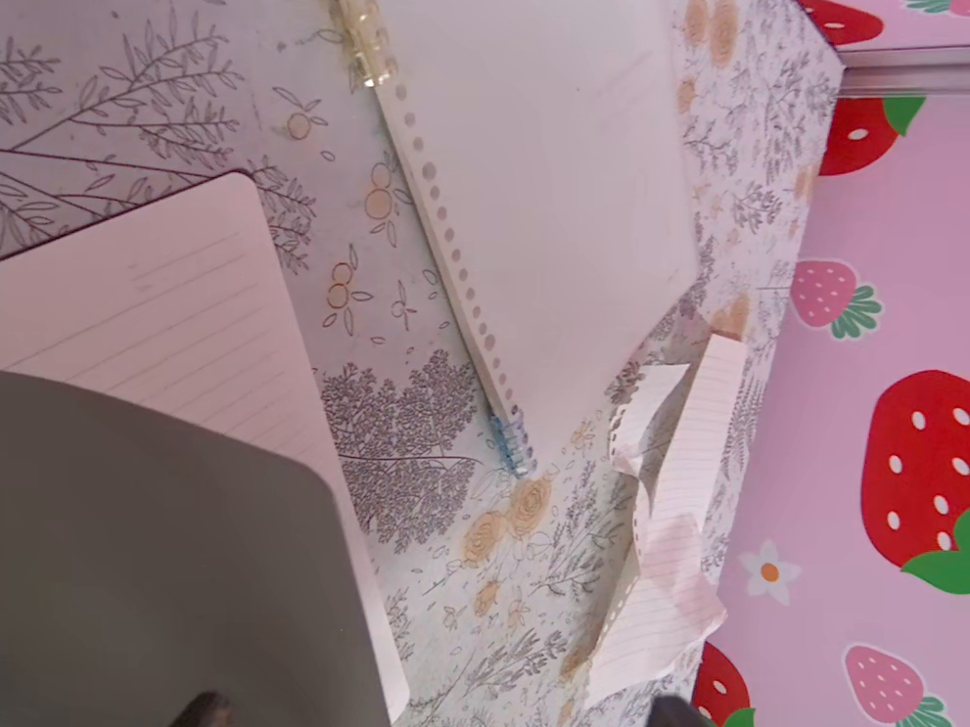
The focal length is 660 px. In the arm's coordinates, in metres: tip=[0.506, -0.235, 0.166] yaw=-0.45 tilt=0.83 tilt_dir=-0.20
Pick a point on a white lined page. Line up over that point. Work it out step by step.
White lined page: pixel (166, 316)
Going straight down, the gripper lands at: (97, 435)
Offset right in the picture ≈ 0.023 m
Offset up in the picture ≈ 0.029 m
Picture right, in the arm's axes = (cos(yaw), sin(yaw)) = (cos(-0.45), sin(-0.45)) = (0.900, -0.435)
Picture up, in the arm's axes = (-sin(yaw), cos(yaw)) = (0.435, 0.900)
Move = offset right * picture right + offset up * picture up = 0.023 * (0.900, -0.435) + 0.029 * (0.435, 0.900) = (0.033, 0.016) m
New position = tip + move = (0.506, -0.235) + (0.033, 0.016) = (0.539, -0.219) m
Length of the move = sqrt(0.033^2 + 0.016^2) = 0.037 m
Lined up before moving (within 0.02 m)? 0.037 >= 0.02, so no
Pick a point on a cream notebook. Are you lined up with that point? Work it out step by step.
Cream notebook: pixel (543, 145)
Going straight down, the gripper lands at: (97, 435)
Offset right in the picture ≈ 0.190 m
Offset up in the picture ≈ 0.074 m
Picture right, in the arm's axes = (cos(yaw), sin(yaw)) = (cos(-0.45), sin(-0.45)) = (0.900, -0.435)
Picture up, in the arm's axes = (-sin(yaw), cos(yaw)) = (0.435, 0.900)
Move = offset right * picture right + offset up * picture up = 0.190 * (0.900, -0.435) + 0.074 * (0.435, 0.900) = (0.203, -0.016) m
New position = tip + move = (0.506, -0.235) + (0.203, -0.016) = (0.709, -0.251) m
Length of the move = sqrt(0.203^2 + (-0.016)^2) = 0.204 m
Lined up (within 0.02 m)? 0.204 >= 0.02, so no
